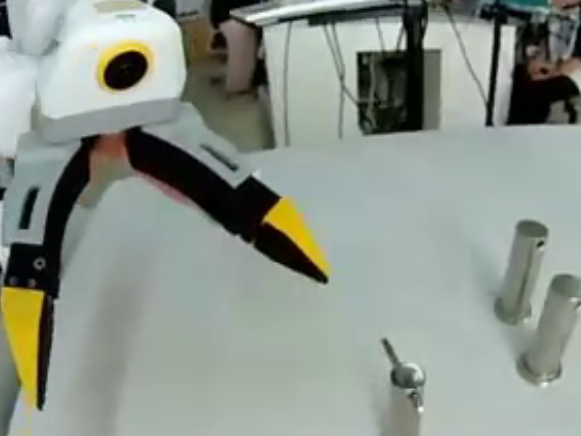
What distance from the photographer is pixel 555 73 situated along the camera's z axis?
1866mm

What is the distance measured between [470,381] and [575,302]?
74 millimetres

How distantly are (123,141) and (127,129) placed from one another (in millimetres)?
10

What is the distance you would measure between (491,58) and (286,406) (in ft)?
6.08

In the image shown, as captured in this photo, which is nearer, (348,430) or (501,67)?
(348,430)

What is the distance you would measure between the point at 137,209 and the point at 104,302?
14.6cm

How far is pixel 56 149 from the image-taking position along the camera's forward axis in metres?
0.20

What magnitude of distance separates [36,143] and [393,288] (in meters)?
0.24

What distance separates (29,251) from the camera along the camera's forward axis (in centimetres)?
16.8

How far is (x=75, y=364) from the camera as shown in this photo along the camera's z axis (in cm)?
26.0

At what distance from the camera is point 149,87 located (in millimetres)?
202

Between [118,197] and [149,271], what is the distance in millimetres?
174

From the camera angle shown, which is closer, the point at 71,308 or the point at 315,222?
the point at 71,308

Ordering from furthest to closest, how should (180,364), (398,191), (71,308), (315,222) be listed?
(398,191), (315,222), (71,308), (180,364)

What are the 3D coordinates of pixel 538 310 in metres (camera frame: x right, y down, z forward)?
(0.160, 0.058, 0.248)

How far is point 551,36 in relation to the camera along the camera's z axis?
187.6 centimetres

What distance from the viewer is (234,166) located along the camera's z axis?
0.791 ft

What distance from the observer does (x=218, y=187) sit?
0.769 feet

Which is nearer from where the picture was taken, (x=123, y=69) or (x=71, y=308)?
(x=123, y=69)

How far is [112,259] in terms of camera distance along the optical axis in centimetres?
36.6

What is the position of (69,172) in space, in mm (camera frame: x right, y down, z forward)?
(-112, -25, 201)

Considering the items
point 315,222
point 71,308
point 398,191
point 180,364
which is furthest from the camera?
point 398,191

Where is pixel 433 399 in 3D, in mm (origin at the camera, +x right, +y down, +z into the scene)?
(73, 94, 205)
